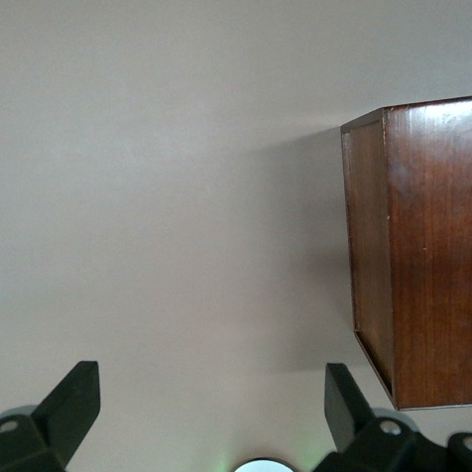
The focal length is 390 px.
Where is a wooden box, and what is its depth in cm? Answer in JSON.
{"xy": [447, 177], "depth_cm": 39.6}
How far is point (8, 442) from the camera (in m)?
0.102
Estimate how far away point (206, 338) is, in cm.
67.5
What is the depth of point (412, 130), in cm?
39.0
